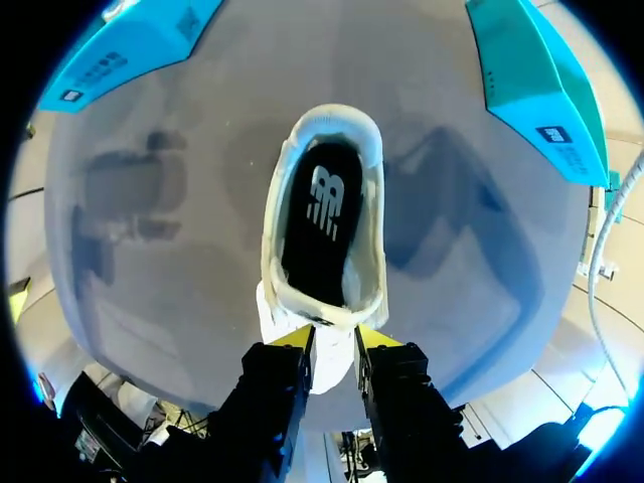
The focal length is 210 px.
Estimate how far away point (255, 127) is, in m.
0.18
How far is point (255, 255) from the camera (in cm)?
21.5
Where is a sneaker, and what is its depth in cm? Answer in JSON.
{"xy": [323, 254], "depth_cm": 17.9}
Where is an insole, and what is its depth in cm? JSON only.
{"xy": [327, 178], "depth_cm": 16.6}
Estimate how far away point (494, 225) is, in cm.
24.7
